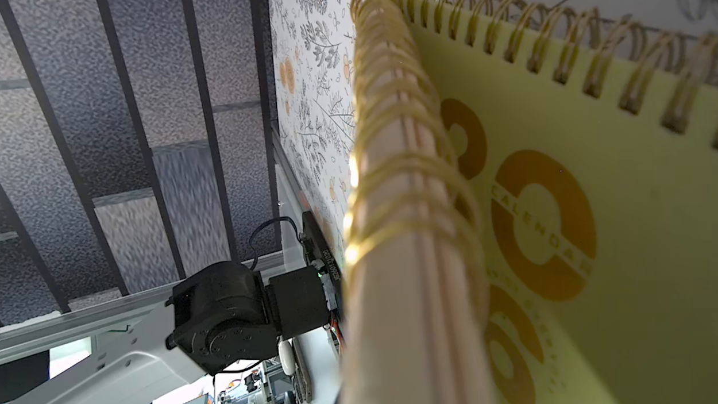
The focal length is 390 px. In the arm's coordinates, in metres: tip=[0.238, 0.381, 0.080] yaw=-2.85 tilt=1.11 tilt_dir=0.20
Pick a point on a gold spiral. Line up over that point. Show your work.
Gold spiral: pixel (704, 66)
Spot straight below the gripper: (520, 324)
Error right in the picture ≈ 0.019 m
Error up in the picture ≈ 0.070 m
Picture right, in the arm's axes = (cos(yaw), sin(yaw)) = (cos(-2.85), sin(-2.85)) = (-0.958, -0.287)
Picture up, in the arm's axes = (-sin(yaw), cos(yaw)) = (0.287, -0.958)
Move = error right × picture right + error up × picture up = 0.019 × (-0.958, -0.287) + 0.070 × (0.287, -0.958) = (0.002, -0.073) m
Goal = tip + move = (0.238, 0.381) + (0.002, -0.073) = (0.240, 0.308) m
Distance to move = √(0.002² + (-0.073)²) = 0.073 m
Already lined up (within 0.02 m)? 0.073 ≥ 0.02, so no
